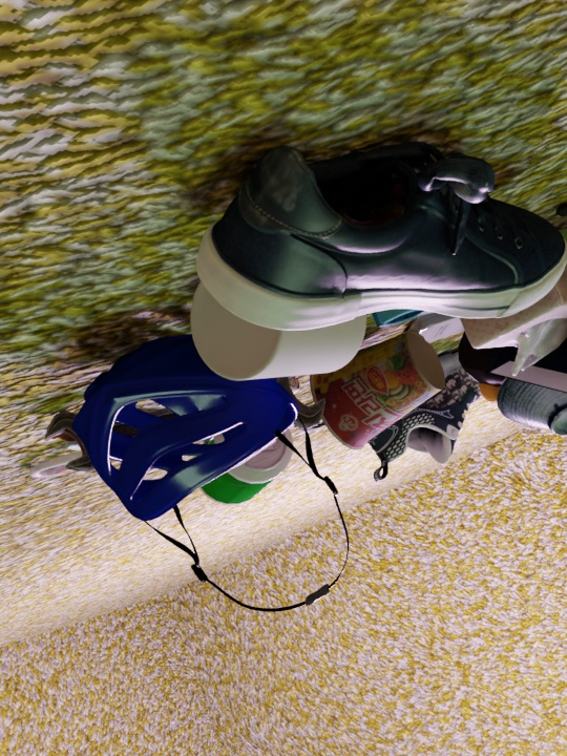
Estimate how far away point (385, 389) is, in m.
0.93
